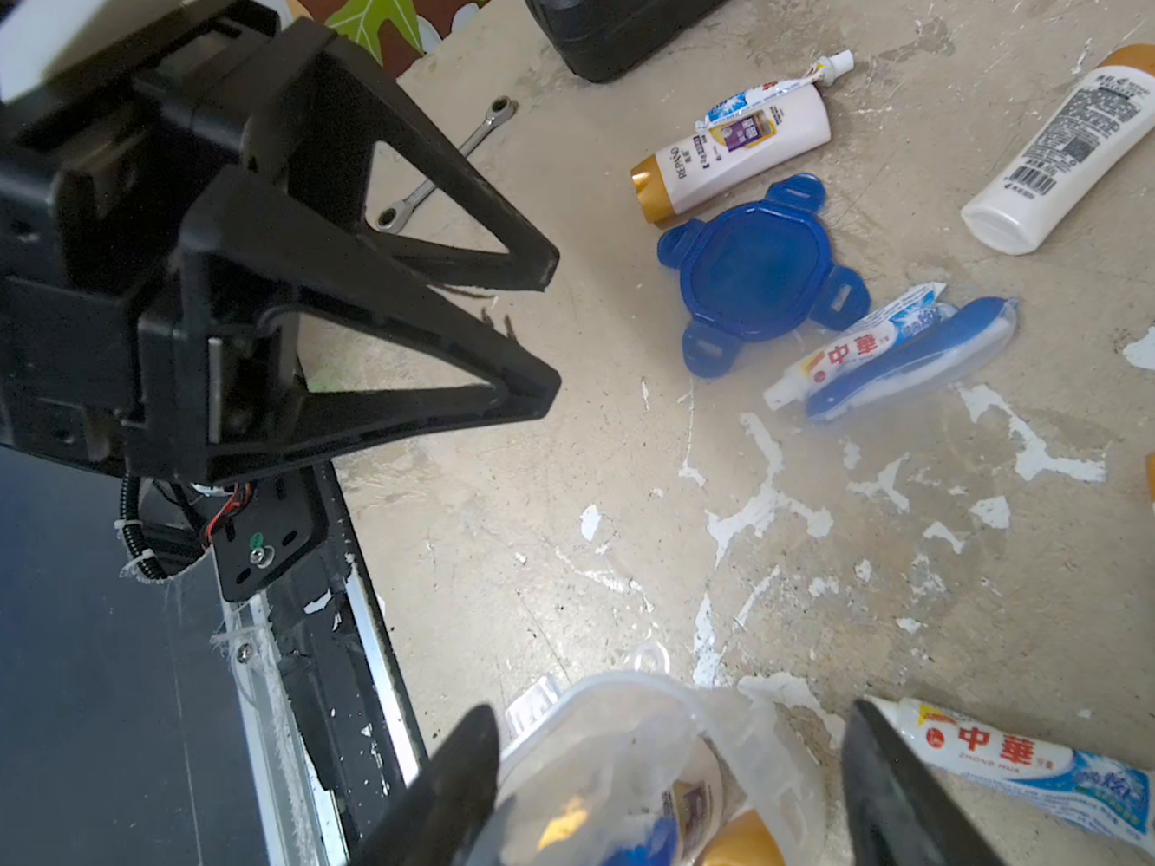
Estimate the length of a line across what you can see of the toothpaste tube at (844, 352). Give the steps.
True size ≈ 9.6 cm
Endpoints: (766, 400), (938, 296)
Apparent size = sqrt((938 - 766)^2 + (400 - 296)^2) = 201 px
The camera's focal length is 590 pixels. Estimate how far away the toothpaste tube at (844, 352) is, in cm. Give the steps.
Distance from the camera = focal length * true size / apparent size = 590 * 9.6 / 201 = 28.2 cm
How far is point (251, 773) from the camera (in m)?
0.314
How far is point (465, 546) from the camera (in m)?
0.330
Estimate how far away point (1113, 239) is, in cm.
28.3
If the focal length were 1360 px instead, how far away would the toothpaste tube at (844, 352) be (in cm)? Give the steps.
Distance from the camera = focal length * true size / apparent size = 1360 * 9.6 / 201 = 65.0 cm
